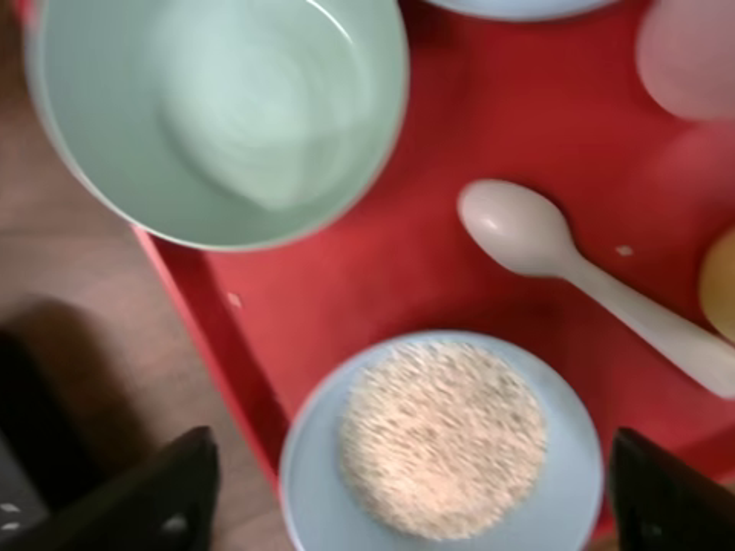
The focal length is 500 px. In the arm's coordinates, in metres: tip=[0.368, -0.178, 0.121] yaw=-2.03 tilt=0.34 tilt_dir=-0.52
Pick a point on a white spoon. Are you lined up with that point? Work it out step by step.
White spoon: at (513, 221)
Going straight down, the gripper lands at: (409, 320)
Offset right in the image: about 0.043 m
Offset up in the image: about 0.045 m
Image right, in the arm's axes = (cos(yaw), sin(yaw)) = (cos(-2.03), sin(-2.03)) = (-0.443, -0.896)
Image up, in the arm's axes = (-sin(yaw), cos(yaw)) = (0.896, -0.443)
Move = offset right * image right + offset up * image up = 0.043 * (-0.443, -0.896) + 0.045 * (0.896, -0.443) = (0.021, -0.058) m
New position = tip + move = (0.368, -0.178) + (0.021, -0.058) = (0.389, -0.236) m
Distance to move = sqrt(0.021^2 + (-0.058)^2) = 0.062 m
Lined up (within 0.02 m)? 0.062 >= 0.02, so no
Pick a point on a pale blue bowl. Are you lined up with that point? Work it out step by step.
Pale blue bowl: at (550, 522)
Going straight down, the gripper lands at: (409, 320)
Offset right in the image: about 0.059 m
Offset up in the image: about -0.079 m
Image right, in the arm's axes = (cos(yaw), sin(yaw)) = (cos(-2.03), sin(-2.03)) = (-0.443, -0.896)
Image up, in the arm's axes = (-sin(yaw), cos(yaw)) = (0.896, -0.443)
Move = offset right * image right + offset up * image up = 0.059 * (-0.443, -0.896) + (-0.079) * (0.896, -0.443) = (-0.097, -0.018) m
New position = tip + move = (0.368, -0.178) + (-0.097, -0.018) = (0.271, -0.196) m
Distance to move = sqrt((-0.097)^2 + (-0.018)^2) = 0.099 m
Lined up (within 0.02 m)? 0.099 >= 0.02, so no
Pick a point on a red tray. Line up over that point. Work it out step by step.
Red tray: at (533, 114)
Going straight down, the gripper lands at: (409, 320)
Offset right in the image: about 0.052 m
Offset up in the image: about 0.091 m
Image right, in the arm's axes = (cos(yaw), sin(yaw)) = (cos(-2.03), sin(-2.03)) = (-0.443, -0.896)
Image up, in the arm's axes = (-sin(yaw), cos(yaw)) = (0.896, -0.443)
Move = offset right * image right + offset up * image up = 0.052 * (-0.443, -0.896) + 0.091 * (0.896, -0.443) = (0.058, -0.087) m
New position = tip + move = (0.368, -0.178) + (0.058, -0.087) = (0.426, -0.265) m
Distance to move = sqrt(0.058^2 + (-0.087)^2) = 0.105 m
Lined up before the move (within 0.02 m)? 0.105 >= 0.02, so no
